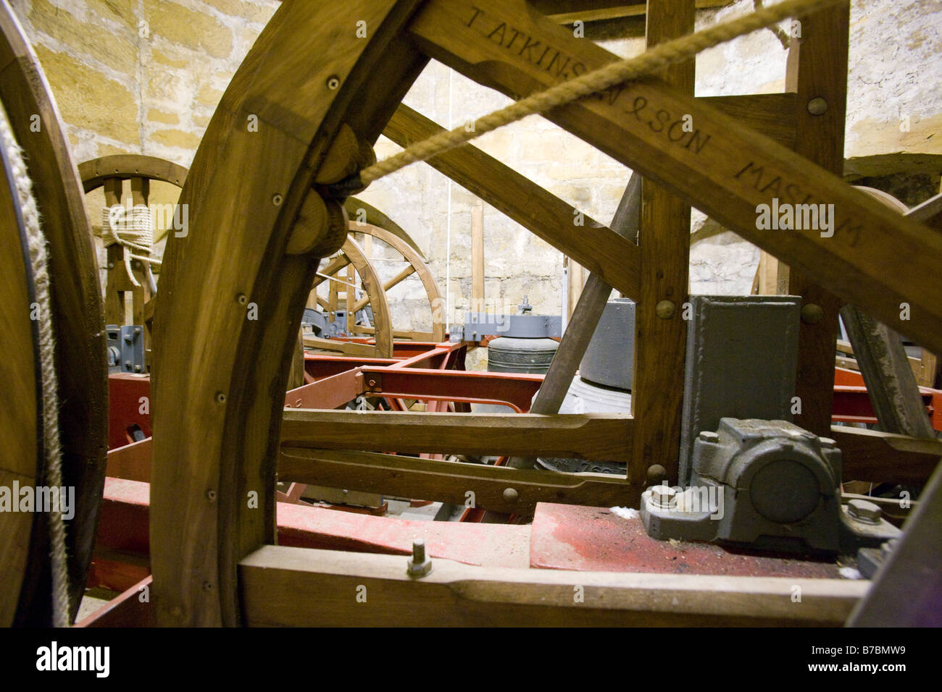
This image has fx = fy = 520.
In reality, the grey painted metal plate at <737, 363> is 0.123 meters wide.
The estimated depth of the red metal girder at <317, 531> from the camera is 0.565 meters.
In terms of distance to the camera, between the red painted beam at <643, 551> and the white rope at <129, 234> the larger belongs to the white rope.
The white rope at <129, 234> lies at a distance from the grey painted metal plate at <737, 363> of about 1.306 meters.
